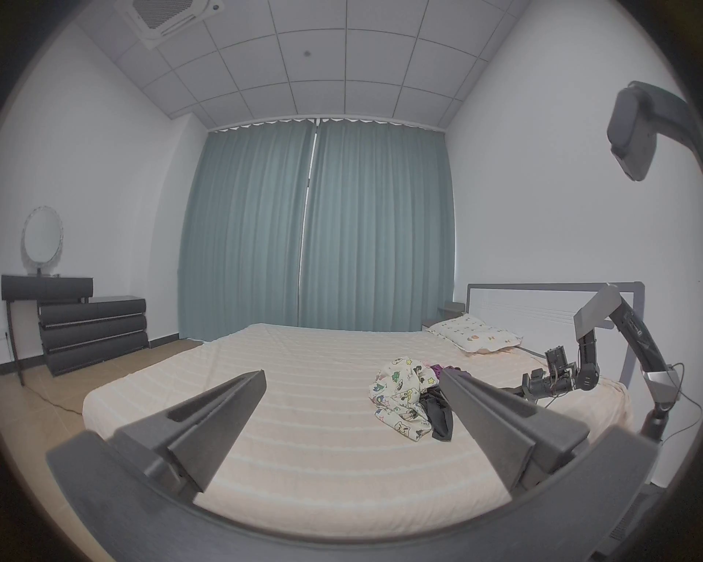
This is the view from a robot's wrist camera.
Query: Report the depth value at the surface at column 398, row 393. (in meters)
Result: 0.549
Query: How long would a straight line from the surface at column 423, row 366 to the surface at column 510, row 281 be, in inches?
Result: 42.4
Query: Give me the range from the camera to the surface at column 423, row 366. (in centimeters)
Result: 62.8
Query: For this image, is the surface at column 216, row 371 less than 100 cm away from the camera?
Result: yes
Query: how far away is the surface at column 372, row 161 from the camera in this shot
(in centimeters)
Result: 197.2
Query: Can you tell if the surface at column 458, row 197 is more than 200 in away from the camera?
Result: no
